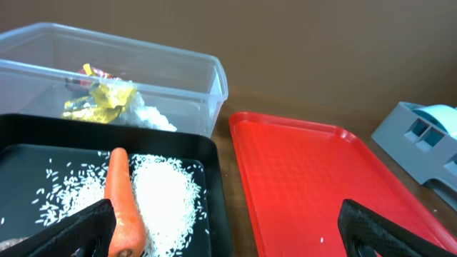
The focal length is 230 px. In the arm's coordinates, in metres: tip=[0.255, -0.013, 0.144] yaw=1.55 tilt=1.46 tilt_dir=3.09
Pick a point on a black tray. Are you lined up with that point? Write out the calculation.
Black tray: pixel (37, 138)
Where the gripper would land if lowered vertically: below the image
Error right in the image ~ -0.215 m
Error up in the image ~ 0.177 m
Image right, in the arm's axes = (cos(yaw), sin(yaw)) = (cos(1.55), sin(1.55)) = (0.021, 1.000)
Image up, in the arm's axes = (-sin(yaw), cos(yaw)) = (-1.000, 0.021)
Move = error right * image right + error up * image up = -0.215 * (0.021, 1.000) + 0.177 * (-1.000, 0.021) = (-0.182, -0.211) m
Target = tip + move = (0.255, -0.013) + (-0.182, -0.211) = (0.073, -0.224) m
Length of the move = sqrt((-0.182)**2 + (-0.211)**2) = 0.279 m
Lined up (within 0.02 m)? 0.279 >= 0.02, so no
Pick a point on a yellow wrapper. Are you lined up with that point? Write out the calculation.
Yellow wrapper: pixel (96, 114)
Where the gripper would land if lowered vertically: below the image
Error right in the image ~ -0.158 m
Error up in the image ~ 0.215 m
Image right, in the arm's axes = (cos(yaw), sin(yaw)) = (cos(1.55), sin(1.55)) = (0.021, 1.000)
Image up, in the arm's axes = (-sin(yaw), cos(yaw)) = (-1.000, 0.021)
Move = error right * image right + error up * image up = -0.158 * (0.021, 1.000) + 0.215 * (-1.000, 0.021) = (-0.218, -0.153) m
Target = tip + move = (0.255, -0.013) + (-0.218, -0.153) = (0.037, -0.166) m
Length of the move = sqrt((-0.218)**2 + (-0.153)**2) = 0.266 m
Lined up (within 0.02 m)? 0.266 >= 0.02, so no
